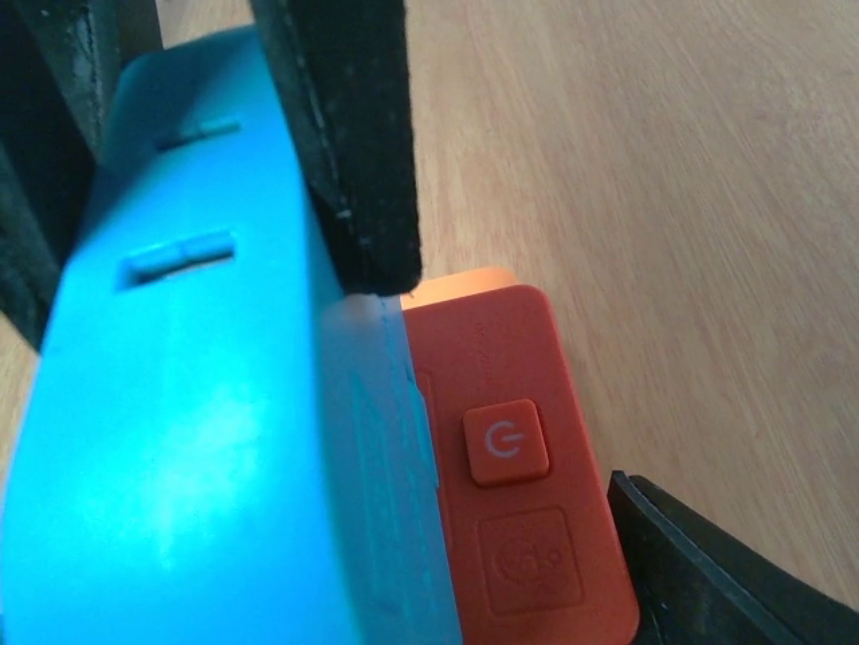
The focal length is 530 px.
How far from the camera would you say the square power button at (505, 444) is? 8.1 cm
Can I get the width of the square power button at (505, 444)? 1.2 cm
